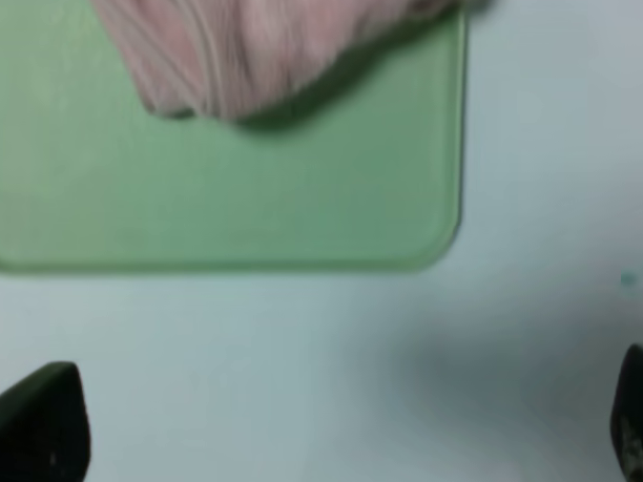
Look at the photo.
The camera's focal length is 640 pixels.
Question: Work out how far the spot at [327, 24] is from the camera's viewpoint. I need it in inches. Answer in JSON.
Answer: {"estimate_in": 11.0}

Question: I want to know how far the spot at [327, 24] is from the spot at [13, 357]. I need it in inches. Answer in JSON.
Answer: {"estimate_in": 9.3}

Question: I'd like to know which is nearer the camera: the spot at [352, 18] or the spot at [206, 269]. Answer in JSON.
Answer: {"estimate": "spot at [352, 18]"}

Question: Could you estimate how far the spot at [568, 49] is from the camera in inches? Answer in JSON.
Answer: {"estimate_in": 13.1}

